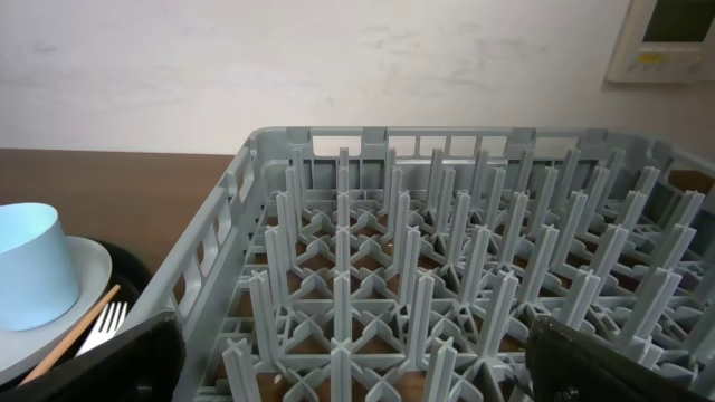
In this image, the blue cup sits on the gripper's left.
In the gripper's forward direction, the gap from the tips to the blue cup measures 12.6 centimeters.
